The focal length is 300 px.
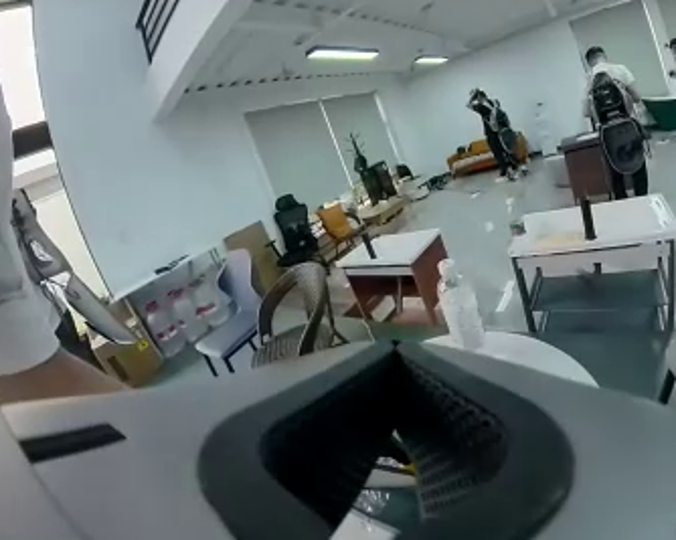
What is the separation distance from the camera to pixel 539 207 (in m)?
3.020

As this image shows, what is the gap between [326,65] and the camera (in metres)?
4.097

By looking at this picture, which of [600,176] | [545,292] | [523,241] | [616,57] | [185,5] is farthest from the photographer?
[616,57]

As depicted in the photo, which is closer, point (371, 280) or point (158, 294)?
point (371, 280)

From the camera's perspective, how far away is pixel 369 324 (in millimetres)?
2244

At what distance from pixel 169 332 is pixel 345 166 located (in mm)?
3614

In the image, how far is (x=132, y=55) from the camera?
9.514ft

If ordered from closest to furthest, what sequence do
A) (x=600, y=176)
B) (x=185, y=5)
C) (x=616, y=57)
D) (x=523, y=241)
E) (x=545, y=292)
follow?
(x=523, y=241) → (x=545, y=292) → (x=185, y=5) → (x=600, y=176) → (x=616, y=57)

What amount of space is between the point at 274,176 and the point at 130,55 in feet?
8.246

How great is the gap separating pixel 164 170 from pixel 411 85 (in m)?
4.675

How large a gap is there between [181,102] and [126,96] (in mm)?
679

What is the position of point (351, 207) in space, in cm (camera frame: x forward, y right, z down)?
(517.7, 20.8, -106.3)

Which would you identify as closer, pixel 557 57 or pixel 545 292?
pixel 545 292

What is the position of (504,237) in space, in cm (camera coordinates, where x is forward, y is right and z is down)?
(282.1, 169.7, -27.7)

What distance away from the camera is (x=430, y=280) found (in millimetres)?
1761

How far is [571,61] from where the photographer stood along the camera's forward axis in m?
3.222

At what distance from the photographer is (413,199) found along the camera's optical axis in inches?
206.41

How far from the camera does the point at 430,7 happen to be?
2634mm

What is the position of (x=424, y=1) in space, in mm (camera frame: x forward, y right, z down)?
(2466, 855, -2985)

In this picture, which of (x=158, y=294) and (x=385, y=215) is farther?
(x=385, y=215)

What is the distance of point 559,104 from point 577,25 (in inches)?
55.83

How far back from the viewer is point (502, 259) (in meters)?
2.506

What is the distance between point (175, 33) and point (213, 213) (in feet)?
7.056
